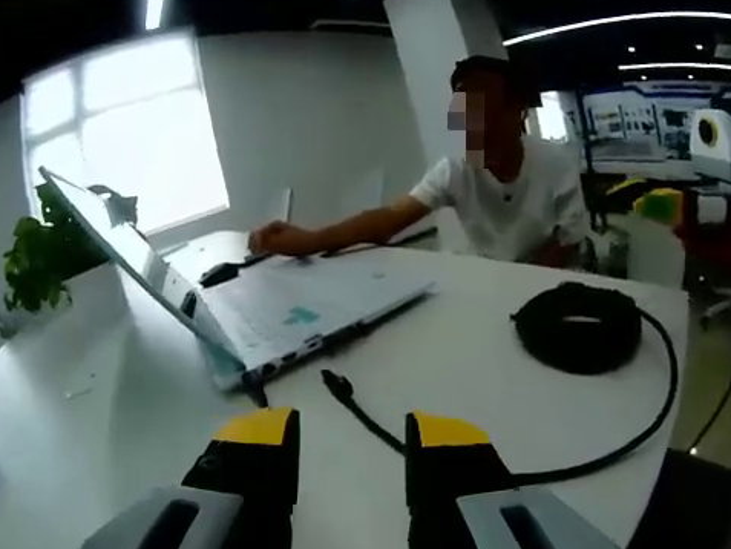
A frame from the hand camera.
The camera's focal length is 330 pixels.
Is it the case that the surface at <75, 204> lies farther from the camera than the surface at <351, 31>? Yes or no?
=> no
Estimate the real-world distance between the surface at <75, 204> and the surface at <204, 195>. Give it in meters.
=> about 2.58m
So how far is the surface at <279, 167> from the surface at <287, 367>? Give it in meters.
=> about 2.71m
What's the length of the vector from the surface at <72, 286> to the surface at <448, 144>? Give it in meters.
=> about 2.44m
Say the depth of the surface at <448, 144>. Give it in meters.
=> about 2.30m
Tell me the distance from the viewpoint to the surface at <279, 167>. Give it in meters.
=> about 2.71m
